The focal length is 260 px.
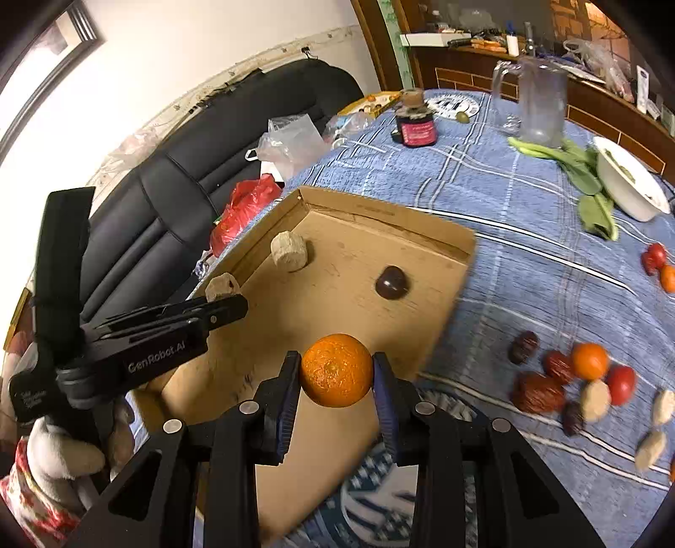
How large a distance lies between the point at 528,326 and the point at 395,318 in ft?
0.364

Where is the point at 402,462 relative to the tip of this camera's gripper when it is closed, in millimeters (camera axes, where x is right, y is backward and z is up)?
(19, 67, -14)

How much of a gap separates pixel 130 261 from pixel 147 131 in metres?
0.536

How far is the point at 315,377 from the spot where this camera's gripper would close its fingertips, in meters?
0.028

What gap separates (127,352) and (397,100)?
3.922 feet

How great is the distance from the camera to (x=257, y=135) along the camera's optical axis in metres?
0.856

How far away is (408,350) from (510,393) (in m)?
0.085

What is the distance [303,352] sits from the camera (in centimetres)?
20.6

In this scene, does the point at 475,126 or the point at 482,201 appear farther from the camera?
the point at 475,126

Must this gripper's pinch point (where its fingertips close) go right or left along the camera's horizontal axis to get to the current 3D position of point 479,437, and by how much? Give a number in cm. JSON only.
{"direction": "right", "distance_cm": 4.4}

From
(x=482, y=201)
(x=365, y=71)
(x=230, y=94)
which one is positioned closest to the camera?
(x=482, y=201)

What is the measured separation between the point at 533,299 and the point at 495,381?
7.7 cm

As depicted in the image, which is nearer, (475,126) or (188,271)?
(475,126)

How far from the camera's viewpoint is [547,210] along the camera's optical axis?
0.203 m

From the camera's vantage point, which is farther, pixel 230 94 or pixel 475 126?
pixel 230 94

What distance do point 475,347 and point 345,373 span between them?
0.389ft

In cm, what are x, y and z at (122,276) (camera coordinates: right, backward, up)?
(-84.5, -78.1, 5.6)

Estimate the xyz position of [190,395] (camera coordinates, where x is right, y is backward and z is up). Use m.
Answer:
(-0.142, -0.213, -0.104)

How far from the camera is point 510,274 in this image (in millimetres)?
187

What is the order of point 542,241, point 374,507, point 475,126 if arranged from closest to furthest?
point 374,507 < point 542,241 < point 475,126

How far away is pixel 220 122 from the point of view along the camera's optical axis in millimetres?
781

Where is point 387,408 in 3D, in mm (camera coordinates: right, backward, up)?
(18, -79, -39)

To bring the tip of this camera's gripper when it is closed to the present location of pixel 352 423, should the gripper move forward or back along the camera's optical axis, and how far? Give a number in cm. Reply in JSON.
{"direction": "forward", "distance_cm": 3.7}

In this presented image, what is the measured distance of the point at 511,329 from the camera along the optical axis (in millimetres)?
163

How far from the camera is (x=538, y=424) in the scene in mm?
120

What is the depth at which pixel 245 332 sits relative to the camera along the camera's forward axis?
233 mm

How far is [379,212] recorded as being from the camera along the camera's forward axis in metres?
0.231
